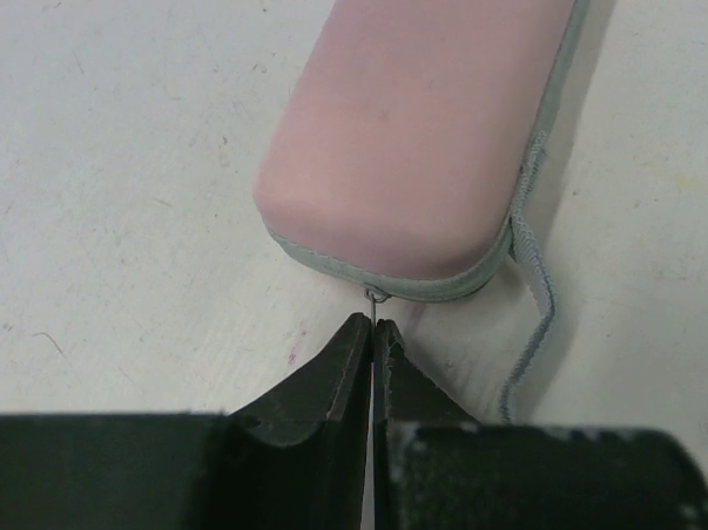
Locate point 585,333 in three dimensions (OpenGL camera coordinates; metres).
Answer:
(0.068, -0.020, -0.143)

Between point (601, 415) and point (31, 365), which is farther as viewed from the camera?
point (31, 365)

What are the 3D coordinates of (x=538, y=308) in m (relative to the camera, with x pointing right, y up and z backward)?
(0.056, -0.013, -0.150)

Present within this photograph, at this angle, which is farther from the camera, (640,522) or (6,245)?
(6,245)

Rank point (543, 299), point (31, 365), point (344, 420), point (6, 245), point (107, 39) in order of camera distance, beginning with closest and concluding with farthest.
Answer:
1. point (344, 420)
2. point (543, 299)
3. point (31, 365)
4. point (6, 245)
5. point (107, 39)

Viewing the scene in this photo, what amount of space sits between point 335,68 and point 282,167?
0.107ft

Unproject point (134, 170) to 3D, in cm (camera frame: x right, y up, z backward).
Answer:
(-9.4, 4.1, -22.5)

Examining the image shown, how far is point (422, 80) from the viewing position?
132 millimetres

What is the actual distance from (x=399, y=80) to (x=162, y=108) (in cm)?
14.2

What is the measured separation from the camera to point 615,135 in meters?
0.162

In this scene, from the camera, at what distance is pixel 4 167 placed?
0.831ft

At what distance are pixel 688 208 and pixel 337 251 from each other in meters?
0.107

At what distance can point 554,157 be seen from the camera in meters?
0.166

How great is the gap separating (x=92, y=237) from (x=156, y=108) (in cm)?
6.5

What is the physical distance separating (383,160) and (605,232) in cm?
7.6

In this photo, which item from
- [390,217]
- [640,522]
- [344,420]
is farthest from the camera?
[390,217]

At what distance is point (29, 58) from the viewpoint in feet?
0.925

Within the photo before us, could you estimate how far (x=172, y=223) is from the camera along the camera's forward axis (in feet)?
0.682

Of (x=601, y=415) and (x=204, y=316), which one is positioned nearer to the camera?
(x=601, y=415)

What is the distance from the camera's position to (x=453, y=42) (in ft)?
0.440

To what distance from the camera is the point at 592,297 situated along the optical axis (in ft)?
0.480

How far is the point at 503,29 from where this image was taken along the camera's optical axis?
0.132 meters

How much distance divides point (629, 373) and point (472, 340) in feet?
0.147
